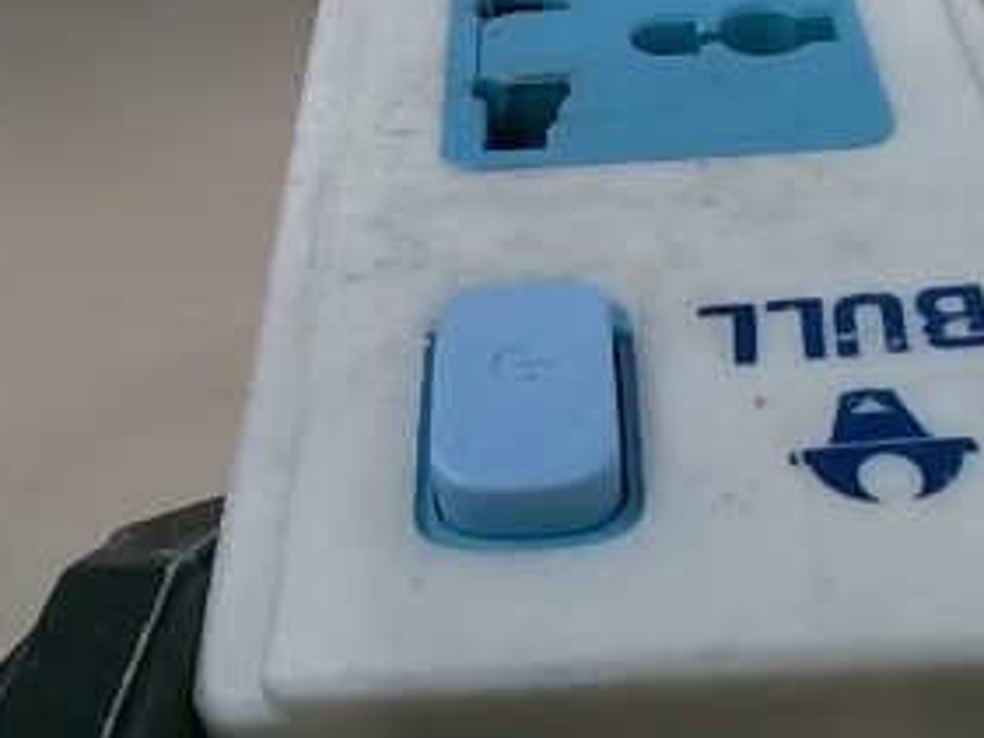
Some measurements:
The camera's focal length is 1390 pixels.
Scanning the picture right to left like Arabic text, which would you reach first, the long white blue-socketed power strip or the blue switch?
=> the long white blue-socketed power strip
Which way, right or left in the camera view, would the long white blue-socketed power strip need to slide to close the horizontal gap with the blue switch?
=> left
